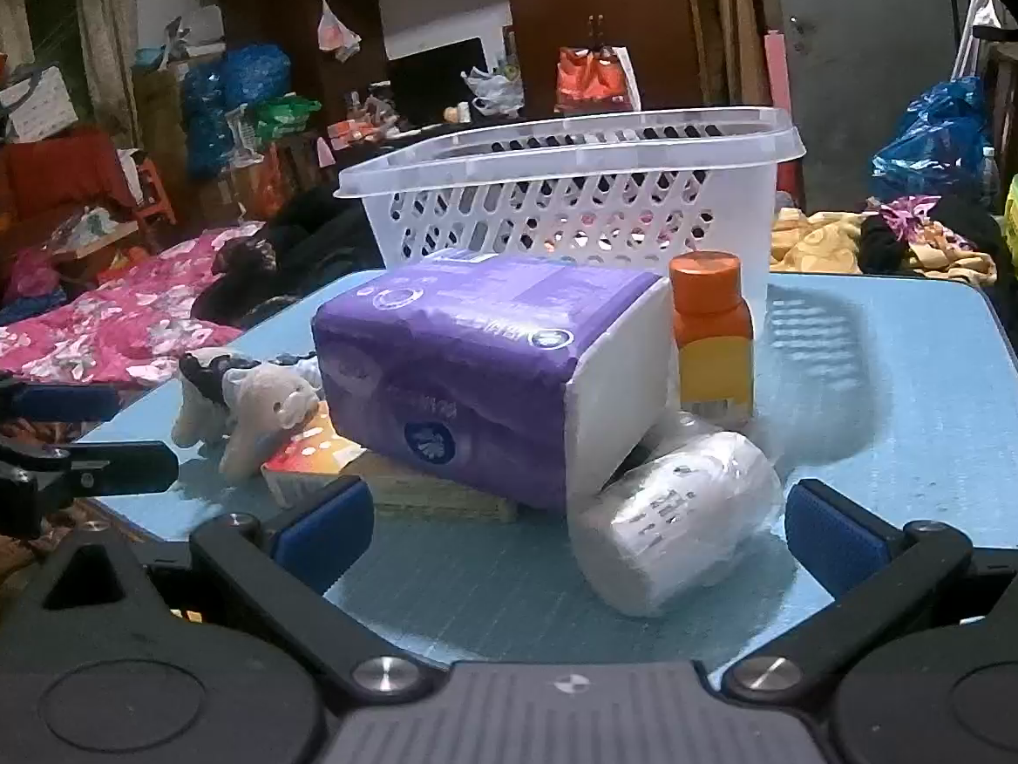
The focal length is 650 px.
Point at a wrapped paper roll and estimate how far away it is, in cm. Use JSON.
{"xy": [677, 523], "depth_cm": 19.8}
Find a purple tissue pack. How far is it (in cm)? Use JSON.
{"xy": [485, 375], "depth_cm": 21.7}
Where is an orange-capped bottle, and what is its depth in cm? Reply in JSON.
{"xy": [712, 340], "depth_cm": 28.3}
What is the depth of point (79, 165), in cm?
234.8
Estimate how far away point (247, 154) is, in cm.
286.3
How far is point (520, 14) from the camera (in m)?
2.505
